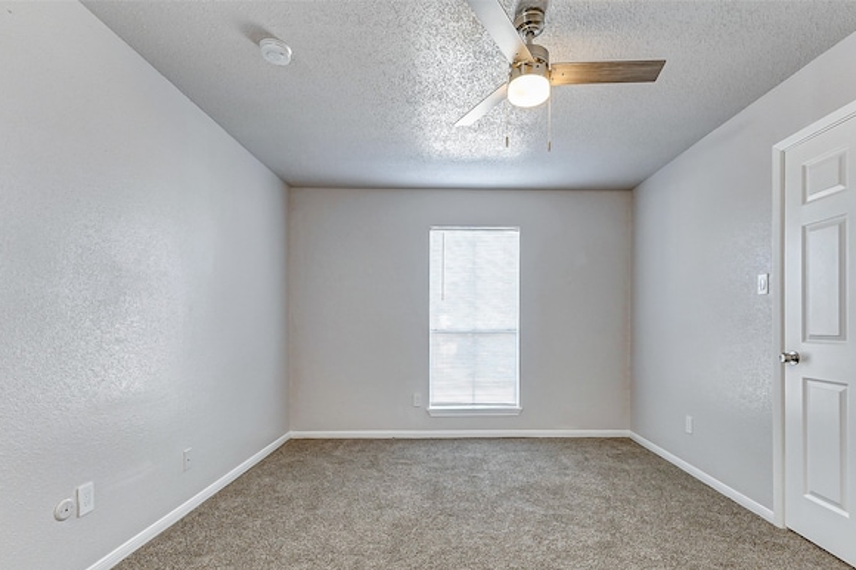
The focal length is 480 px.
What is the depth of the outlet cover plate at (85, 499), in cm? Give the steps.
Endpoints: (84, 483), (85, 515)
Actual size ≈ 13.0 cm
Apparent size = sqrt((85 - 84)^2 + (515 - 483)^2) = 32 px
Distance = focal length * actual size / apparent size = 480 * 13.0 / 32 = 195.0 cm
